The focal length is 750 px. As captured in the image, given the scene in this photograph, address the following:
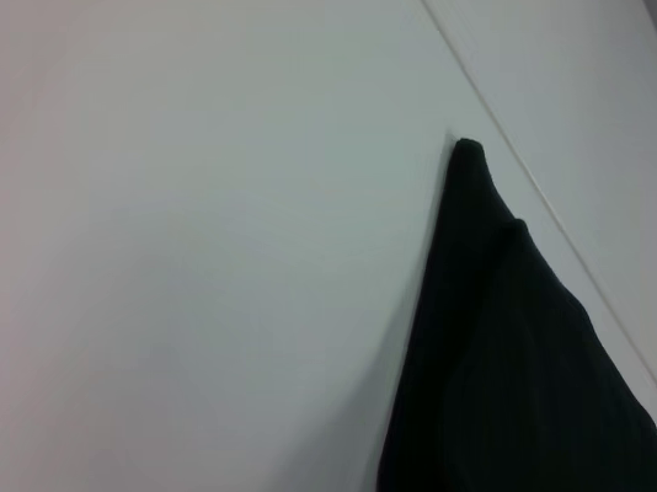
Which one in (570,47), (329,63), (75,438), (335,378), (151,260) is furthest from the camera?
(570,47)

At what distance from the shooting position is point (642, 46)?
0.747 metres

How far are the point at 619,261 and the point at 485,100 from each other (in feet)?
0.547

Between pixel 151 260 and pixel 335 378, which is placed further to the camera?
pixel 335 378

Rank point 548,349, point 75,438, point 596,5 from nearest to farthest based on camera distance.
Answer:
point 75,438 → point 548,349 → point 596,5

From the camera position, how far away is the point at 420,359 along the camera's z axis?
24.9cm

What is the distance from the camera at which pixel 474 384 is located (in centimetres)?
26.5

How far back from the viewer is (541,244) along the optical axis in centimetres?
36.8

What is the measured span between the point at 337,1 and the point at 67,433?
0.642 feet

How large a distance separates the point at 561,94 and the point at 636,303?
137 millimetres

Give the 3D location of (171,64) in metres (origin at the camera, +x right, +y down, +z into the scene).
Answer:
(-0.041, -0.048, 0.198)

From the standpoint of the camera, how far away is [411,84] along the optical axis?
31.0 cm

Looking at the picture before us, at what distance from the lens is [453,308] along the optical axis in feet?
0.898

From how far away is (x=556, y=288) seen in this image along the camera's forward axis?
338 millimetres

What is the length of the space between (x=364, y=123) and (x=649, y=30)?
0.656m

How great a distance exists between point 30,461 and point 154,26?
0.379 ft

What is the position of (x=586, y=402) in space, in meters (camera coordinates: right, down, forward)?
(0.113, 0.069, 0.331)

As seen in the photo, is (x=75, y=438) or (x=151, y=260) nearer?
(x=75, y=438)

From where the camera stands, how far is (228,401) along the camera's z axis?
17.7 centimetres

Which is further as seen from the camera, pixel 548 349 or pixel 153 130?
pixel 548 349

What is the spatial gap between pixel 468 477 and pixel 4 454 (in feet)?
0.514

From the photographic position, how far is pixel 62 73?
0.553 feet

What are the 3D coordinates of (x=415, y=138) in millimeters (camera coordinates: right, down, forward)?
(34, -43, 297)
